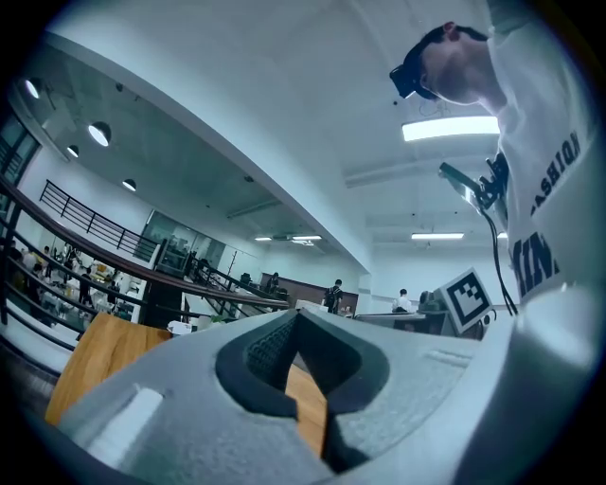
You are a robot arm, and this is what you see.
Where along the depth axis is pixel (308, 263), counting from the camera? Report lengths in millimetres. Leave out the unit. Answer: 5709
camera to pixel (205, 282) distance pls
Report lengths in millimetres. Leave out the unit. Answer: 3507
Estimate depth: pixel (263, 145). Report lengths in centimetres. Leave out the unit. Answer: 132.4
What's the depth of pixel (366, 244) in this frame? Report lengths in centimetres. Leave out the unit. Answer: 403.4
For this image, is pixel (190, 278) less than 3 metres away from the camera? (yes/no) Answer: no
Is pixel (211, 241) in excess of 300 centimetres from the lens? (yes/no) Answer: yes
